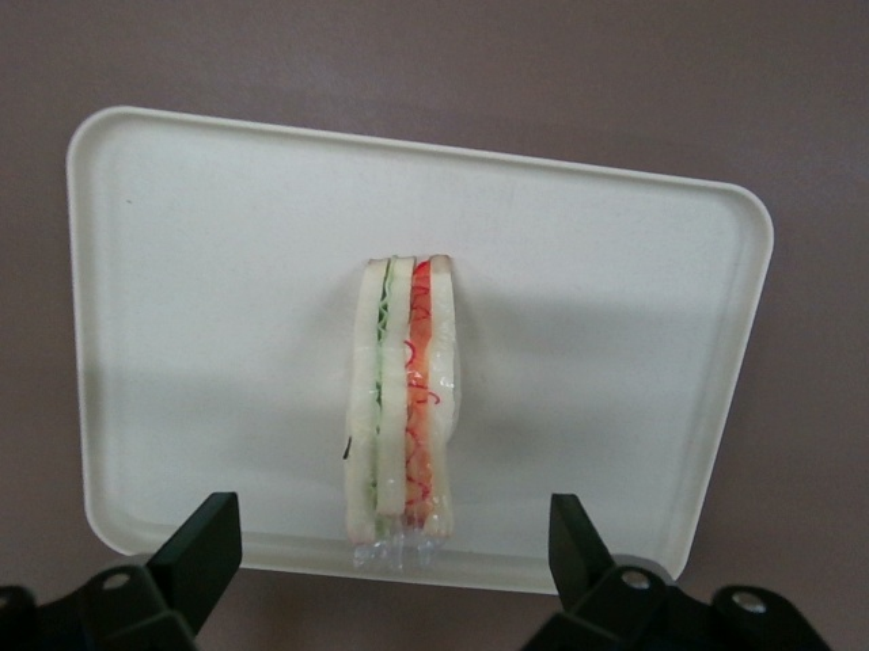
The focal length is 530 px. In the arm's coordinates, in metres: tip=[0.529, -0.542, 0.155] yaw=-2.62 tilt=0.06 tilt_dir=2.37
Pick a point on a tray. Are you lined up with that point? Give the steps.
Tray: pixel (607, 284)
Going straight down, the gripper lands at: (407, 408)
Gap right in the image ≈ 0.113 m
Gap up in the image ≈ 0.047 m
Image right, in the arm's axes = (cos(yaw), sin(yaw)) = (cos(-2.62), sin(-2.62)) = (-0.867, -0.498)
Image up, in the arm's axes = (-sin(yaw), cos(yaw)) = (0.498, -0.867)
Move = gap right × image right + gap up × image up = 0.113 × (-0.867, -0.498) + 0.047 × (0.498, -0.867) = (-0.075, -0.097) m
Goal = tip + move = (0.529, -0.542) + (-0.075, -0.097) = (0.454, -0.639) m
Length of the move = √((-0.075)² + (-0.097)²) = 0.123 m
Lined up (within 0.02 m)? 0.123 ≥ 0.02, so no
